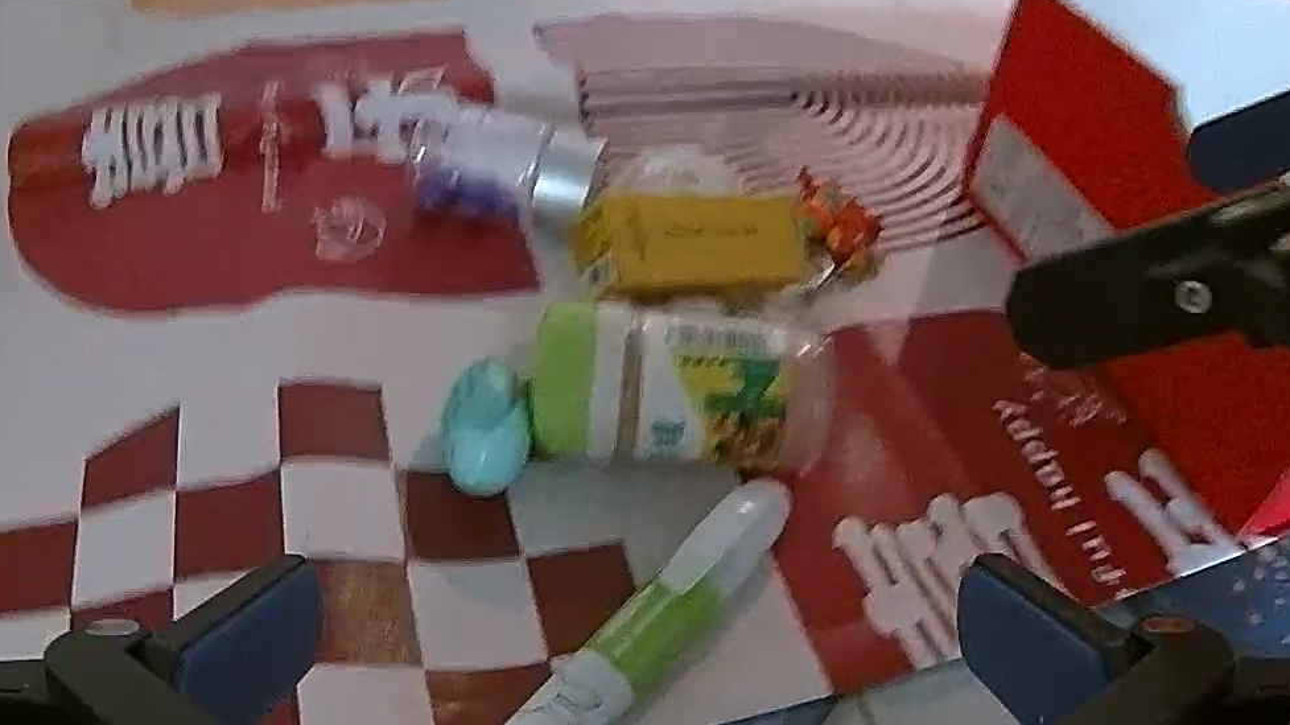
Q1. Teleop here, how wide is the yellow box so I can set the jaws? A rough figure will do.
A1. Roughly 3 centimetres.

Q2. The small bottle at [619, 379] less wide than 2 centimetres? (yes/no)
A2. No.

Q3. Estimate depth: the yellow box. A rough figure will do.
A3. Roughly 30 centimetres.

Q4. how long is the thing, the yellow box
A rough figure will do.
A4. Roughly 8 centimetres.

